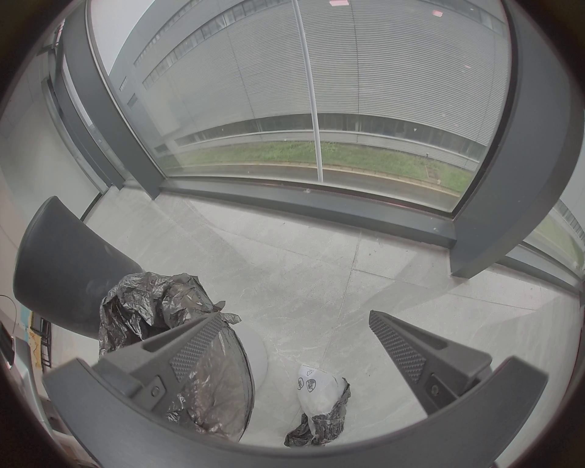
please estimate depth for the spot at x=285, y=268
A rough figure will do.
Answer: 38 cm.
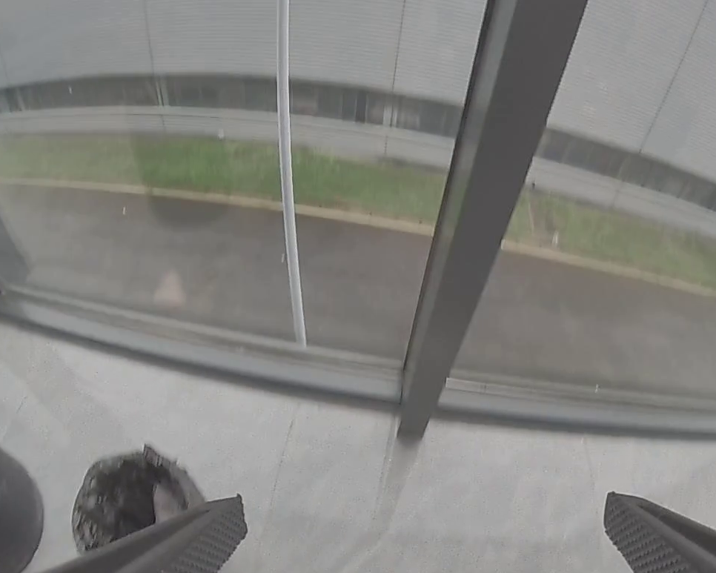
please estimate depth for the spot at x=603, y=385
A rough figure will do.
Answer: 88 cm.
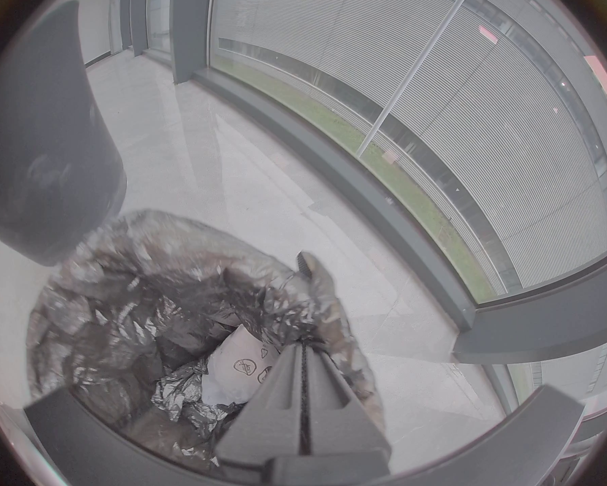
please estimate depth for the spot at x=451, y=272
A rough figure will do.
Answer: 36 cm.
